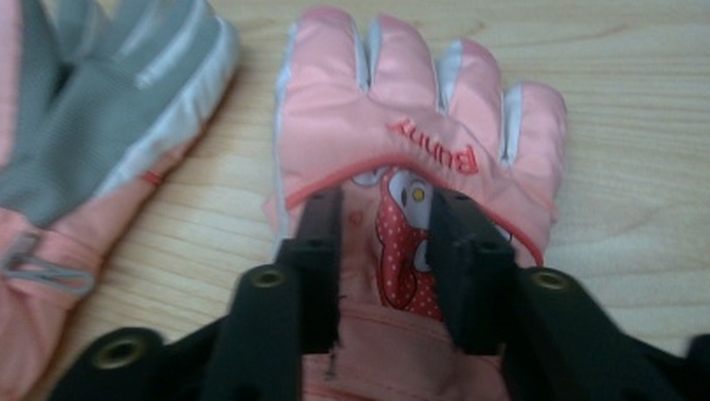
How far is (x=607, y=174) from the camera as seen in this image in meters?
0.151

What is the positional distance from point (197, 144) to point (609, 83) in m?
0.193

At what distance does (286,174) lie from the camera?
112 millimetres

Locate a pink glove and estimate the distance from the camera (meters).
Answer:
(416, 125), 0.128 meters

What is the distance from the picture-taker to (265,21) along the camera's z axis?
0.224m

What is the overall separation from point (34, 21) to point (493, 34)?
8.21 inches

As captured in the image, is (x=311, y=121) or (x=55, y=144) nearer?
(x=311, y=121)

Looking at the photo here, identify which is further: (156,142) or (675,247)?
(156,142)

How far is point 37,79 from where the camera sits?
0.156 meters

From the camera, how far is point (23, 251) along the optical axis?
0.131m

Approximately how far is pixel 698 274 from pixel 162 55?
23.6 cm

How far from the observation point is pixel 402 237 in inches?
4.02

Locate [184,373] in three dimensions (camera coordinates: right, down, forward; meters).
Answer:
(-0.027, 0.028, 0.061)

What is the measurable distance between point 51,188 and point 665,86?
253 millimetres

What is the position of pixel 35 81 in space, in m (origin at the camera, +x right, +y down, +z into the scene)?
(-0.133, -0.050, 0.155)

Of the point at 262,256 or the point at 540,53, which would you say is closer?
the point at 262,256

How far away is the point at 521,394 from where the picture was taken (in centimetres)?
6.6

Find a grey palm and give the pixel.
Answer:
(83, 125)

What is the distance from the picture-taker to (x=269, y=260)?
153 millimetres
